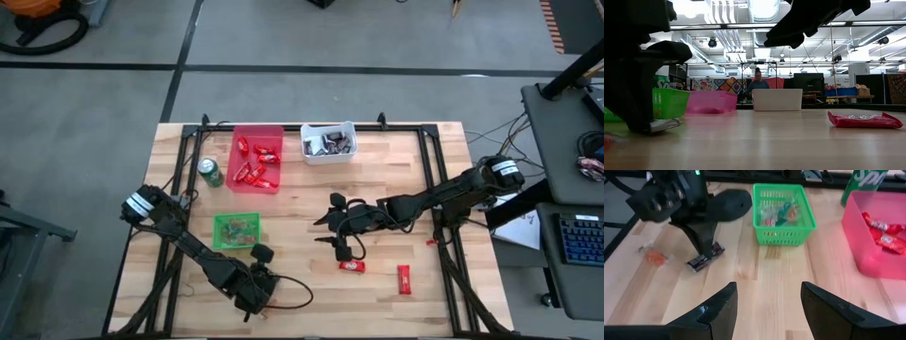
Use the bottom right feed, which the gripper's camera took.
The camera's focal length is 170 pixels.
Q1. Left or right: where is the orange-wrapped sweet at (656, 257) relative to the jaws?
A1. The answer is left.

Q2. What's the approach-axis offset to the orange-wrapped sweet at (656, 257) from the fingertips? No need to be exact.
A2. 0.19 meters more.

